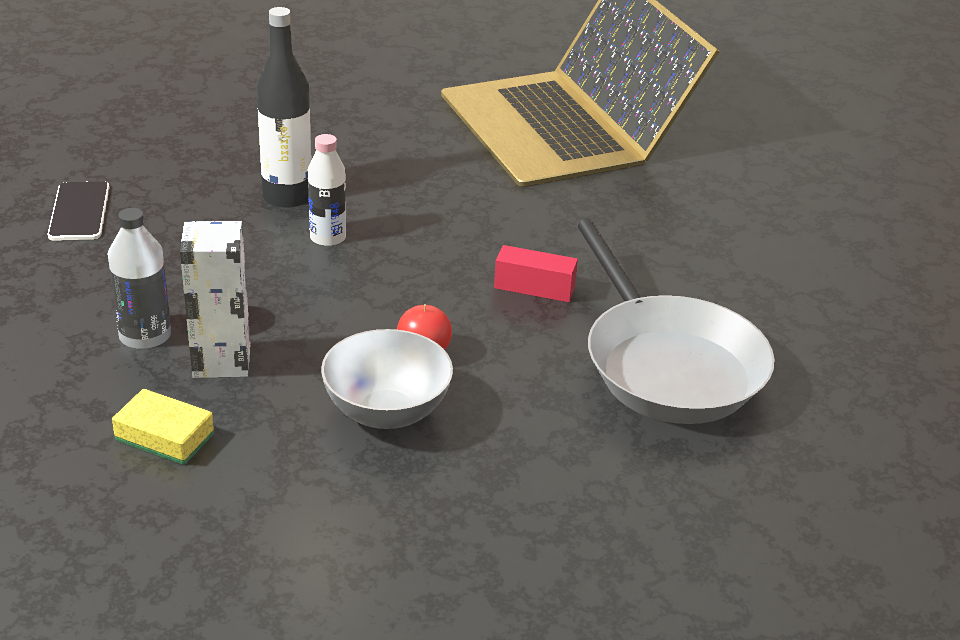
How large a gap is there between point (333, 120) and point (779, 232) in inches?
30.12

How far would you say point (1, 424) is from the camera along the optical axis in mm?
1701

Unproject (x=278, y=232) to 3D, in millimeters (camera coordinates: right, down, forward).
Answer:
(-298, -129, 2073)

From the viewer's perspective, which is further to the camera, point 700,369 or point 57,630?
point 700,369

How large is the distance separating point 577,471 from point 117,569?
541mm

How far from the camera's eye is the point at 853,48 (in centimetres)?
268.1

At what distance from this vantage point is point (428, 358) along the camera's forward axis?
5.824 feet

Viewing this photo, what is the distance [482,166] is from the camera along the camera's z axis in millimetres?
2256

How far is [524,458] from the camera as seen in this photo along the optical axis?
66.63 inches

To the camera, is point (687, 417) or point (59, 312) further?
point (59, 312)

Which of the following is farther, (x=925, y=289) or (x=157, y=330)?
(x=925, y=289)

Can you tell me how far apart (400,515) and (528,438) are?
0.678 feet

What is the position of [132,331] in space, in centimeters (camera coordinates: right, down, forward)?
(-45.0, 1.5, 181.8)

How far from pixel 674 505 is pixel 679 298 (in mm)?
365

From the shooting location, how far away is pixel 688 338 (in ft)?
6.22

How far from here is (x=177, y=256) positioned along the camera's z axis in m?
2.01

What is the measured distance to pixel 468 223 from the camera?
2116mm
